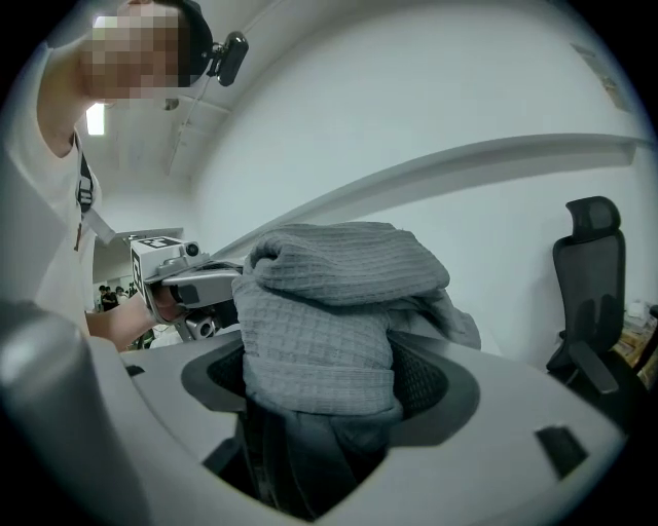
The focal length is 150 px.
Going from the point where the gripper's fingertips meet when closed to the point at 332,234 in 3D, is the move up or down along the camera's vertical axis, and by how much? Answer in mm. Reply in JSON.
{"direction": "up", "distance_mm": 70}

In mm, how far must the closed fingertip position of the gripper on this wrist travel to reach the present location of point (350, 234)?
75

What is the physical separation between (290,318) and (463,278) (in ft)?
2.925

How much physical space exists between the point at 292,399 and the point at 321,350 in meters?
0.029

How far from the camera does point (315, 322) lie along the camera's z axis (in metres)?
0.080

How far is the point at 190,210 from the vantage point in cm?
223.8

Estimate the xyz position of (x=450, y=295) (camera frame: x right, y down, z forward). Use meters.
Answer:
(0.645, 0.184, 0.669)

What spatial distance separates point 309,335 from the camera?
7.6cm

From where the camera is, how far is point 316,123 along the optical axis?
759mm

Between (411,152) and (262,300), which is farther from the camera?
(411,152)

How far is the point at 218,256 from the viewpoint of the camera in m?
2.013

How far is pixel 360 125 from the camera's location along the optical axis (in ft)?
2.079

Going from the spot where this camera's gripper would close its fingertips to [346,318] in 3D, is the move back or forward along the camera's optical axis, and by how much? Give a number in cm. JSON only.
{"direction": "back", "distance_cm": 2.2}

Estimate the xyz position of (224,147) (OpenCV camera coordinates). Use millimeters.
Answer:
(-1151, -1282, 1357)

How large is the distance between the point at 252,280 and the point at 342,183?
0.782 metres

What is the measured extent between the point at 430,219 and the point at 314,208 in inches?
28.01

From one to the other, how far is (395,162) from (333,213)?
478 mm

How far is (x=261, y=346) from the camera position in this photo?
0.074 metres

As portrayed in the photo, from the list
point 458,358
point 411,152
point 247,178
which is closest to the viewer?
point 458,358

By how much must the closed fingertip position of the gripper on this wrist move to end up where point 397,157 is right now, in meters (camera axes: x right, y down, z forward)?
(0.325, -0.508, 0.478)

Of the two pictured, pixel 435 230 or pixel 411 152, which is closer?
pixel 411 152

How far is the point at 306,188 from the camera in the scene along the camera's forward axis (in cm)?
87.8

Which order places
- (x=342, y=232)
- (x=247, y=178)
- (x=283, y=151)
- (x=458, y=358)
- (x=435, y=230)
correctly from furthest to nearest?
(x=247, y=178), (x=283, y=151), (x=435, y=230), (x=342, y=232), (x=458, y=358)

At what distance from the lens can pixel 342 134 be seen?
692mm

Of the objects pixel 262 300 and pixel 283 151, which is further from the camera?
pixel 283 151

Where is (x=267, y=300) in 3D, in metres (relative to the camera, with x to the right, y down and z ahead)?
(-0.033, 0.023, 0.084)

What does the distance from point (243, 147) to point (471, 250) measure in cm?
187.4
